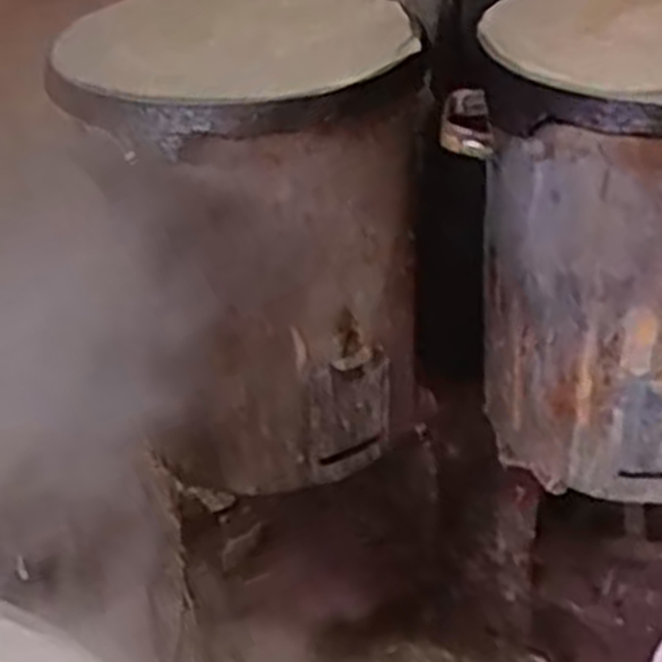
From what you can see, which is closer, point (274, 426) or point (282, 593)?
point (274, 426)

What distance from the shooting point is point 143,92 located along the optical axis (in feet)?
3.238

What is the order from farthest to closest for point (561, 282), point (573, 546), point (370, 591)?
1. point (370, 591)
2. point (573, 546)
3. point (561, 282)

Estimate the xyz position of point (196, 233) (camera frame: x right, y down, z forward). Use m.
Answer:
(-0.137, -0.098, 1.021)

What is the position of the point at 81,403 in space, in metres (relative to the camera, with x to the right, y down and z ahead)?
(-0.270, 0.078, 1.095)

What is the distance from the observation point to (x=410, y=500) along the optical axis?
1.538 metres

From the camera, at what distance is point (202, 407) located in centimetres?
113.4

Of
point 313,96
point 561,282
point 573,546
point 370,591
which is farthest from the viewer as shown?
point 370,591

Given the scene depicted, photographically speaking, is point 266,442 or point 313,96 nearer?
point 313,96

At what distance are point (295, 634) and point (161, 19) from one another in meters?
0.880

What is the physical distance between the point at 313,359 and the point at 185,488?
0.728 ft

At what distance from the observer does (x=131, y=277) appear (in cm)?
103.6

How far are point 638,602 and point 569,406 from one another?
0.494 meters

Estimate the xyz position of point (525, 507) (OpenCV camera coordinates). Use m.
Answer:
(0.261, 0.237, 1.364)

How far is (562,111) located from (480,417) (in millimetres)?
782

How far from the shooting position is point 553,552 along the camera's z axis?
138.5 cm

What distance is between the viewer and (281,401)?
116.2cm

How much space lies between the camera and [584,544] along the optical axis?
1373mm

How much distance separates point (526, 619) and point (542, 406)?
399 millimetres

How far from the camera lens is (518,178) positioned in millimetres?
1063

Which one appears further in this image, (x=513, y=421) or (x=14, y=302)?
(x=513, y=421)

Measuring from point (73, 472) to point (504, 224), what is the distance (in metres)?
0.551

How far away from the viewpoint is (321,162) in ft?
3.284
